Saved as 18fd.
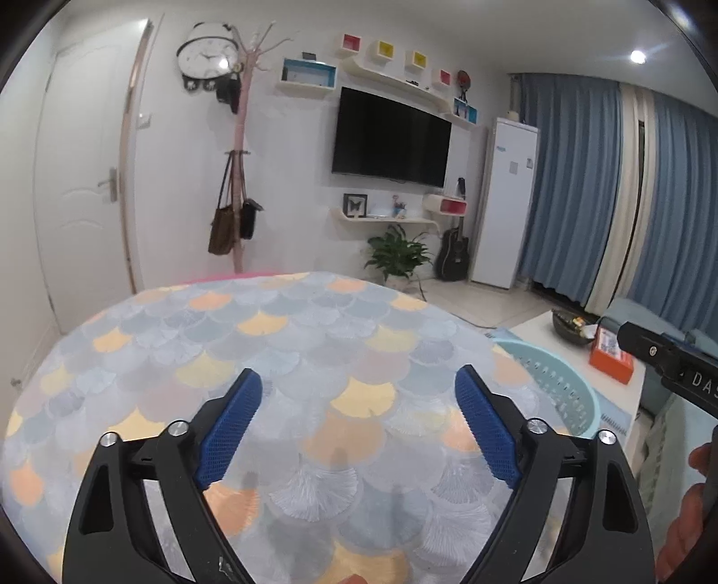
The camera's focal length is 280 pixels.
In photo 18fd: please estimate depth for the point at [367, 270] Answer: 2.228 m
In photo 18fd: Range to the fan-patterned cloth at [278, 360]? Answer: 0.251 m
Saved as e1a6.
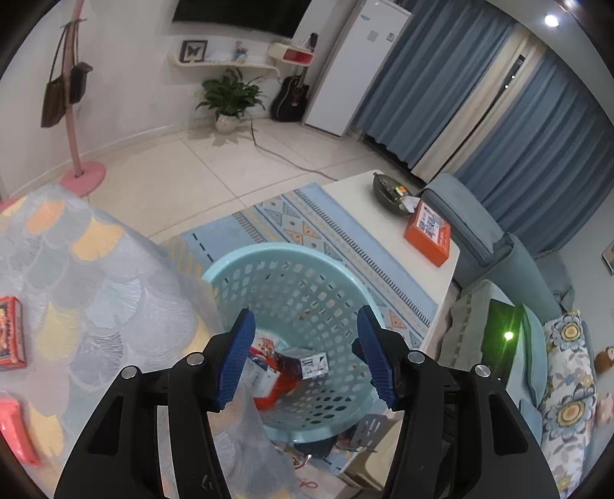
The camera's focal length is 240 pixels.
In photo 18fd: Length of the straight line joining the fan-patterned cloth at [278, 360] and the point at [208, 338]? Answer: 0.087 m
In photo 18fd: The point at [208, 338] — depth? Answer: 0.263 m
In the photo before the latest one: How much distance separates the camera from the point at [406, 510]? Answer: 0.132 m
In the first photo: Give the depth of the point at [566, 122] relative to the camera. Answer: 1.763 m
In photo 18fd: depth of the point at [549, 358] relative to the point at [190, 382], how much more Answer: 0.227 m
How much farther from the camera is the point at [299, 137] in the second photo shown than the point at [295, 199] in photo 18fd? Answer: 0.347 m
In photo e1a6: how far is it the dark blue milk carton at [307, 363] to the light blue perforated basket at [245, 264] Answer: 0.191 m
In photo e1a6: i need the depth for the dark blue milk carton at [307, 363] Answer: 0.363 m
